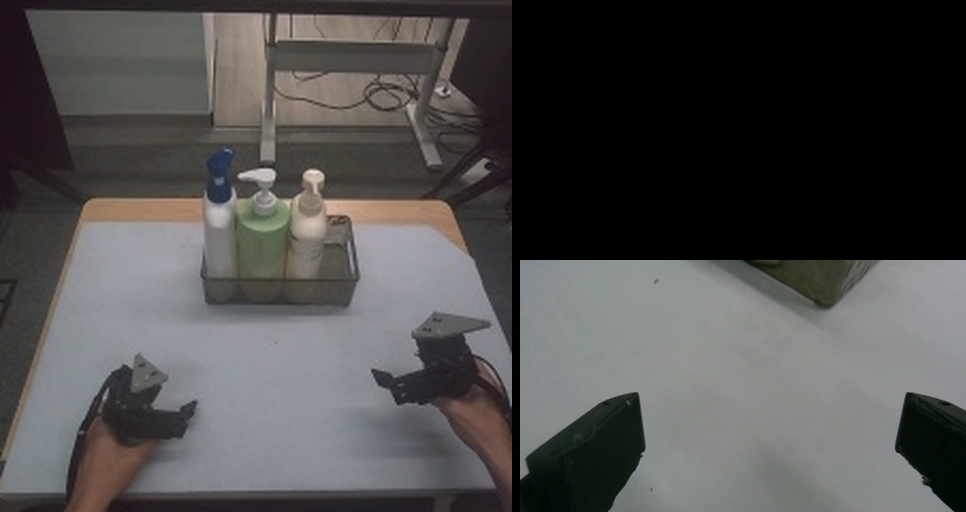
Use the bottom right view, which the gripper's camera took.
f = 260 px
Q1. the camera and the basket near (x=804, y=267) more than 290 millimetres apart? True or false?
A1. false

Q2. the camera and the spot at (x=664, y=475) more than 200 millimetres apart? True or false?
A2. false

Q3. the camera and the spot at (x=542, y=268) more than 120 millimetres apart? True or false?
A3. true

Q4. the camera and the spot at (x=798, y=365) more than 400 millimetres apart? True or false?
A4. false

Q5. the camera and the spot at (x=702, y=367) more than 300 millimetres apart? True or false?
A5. false

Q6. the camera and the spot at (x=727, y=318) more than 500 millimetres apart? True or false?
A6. false

